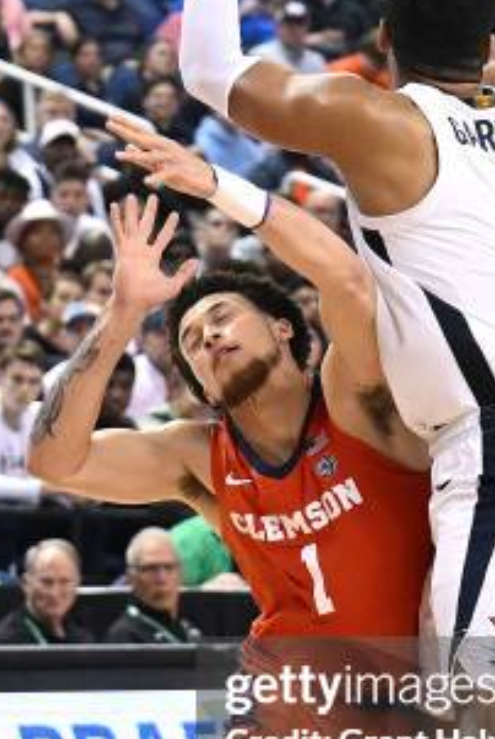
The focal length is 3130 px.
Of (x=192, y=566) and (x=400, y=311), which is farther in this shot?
(x=192, y=566)

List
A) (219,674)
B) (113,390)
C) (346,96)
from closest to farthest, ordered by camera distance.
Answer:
(346,96) < (219,674) < (113,390)

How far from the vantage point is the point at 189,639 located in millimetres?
12146

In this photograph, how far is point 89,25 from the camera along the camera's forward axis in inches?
758

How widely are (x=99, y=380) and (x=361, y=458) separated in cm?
61

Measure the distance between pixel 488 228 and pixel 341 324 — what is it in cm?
37

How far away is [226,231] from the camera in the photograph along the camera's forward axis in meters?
16.0

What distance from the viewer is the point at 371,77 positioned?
18061mm

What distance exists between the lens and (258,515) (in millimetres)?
6901

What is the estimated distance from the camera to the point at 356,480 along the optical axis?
6856mm

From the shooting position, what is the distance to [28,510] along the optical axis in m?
13.1

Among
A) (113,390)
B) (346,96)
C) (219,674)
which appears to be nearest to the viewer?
(346,96)

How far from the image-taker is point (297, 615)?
6943 mm

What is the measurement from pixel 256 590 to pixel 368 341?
0.78 m

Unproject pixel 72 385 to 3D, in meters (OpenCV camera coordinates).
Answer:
(-0.38, 0.03, 6.80)

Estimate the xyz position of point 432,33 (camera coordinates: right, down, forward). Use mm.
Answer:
(395, -719, 6685)

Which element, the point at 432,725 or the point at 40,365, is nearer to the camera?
the point at 432,725

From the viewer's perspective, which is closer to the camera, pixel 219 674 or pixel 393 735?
pixel 393 735

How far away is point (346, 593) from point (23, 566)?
19.6ft

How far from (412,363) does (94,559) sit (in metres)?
7.24

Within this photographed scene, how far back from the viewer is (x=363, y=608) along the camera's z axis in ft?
22.5

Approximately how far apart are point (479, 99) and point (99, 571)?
7.21 metres

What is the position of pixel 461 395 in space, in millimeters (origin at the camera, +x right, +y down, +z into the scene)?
(447, 54, 6509)
